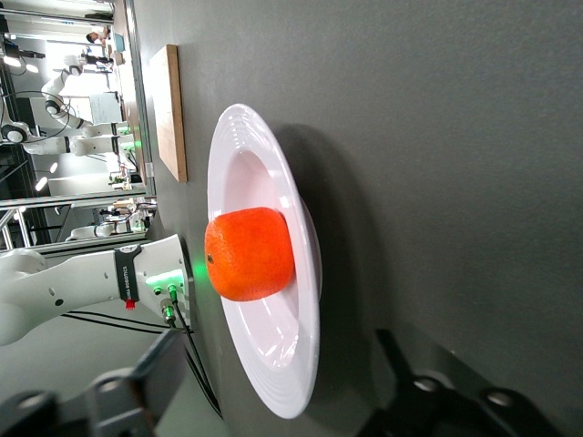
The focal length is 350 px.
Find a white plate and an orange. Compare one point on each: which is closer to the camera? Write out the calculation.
White plate: at (274, 330), depth ≈ 27.2 cm
Orange: at (248, 245), depth ≈ 22.8 cm
Compare the depths: 22.8 < 27.2
Closer to the camera: orange
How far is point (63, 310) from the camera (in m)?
0.687
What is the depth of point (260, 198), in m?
0.281
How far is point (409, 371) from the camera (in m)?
0.118
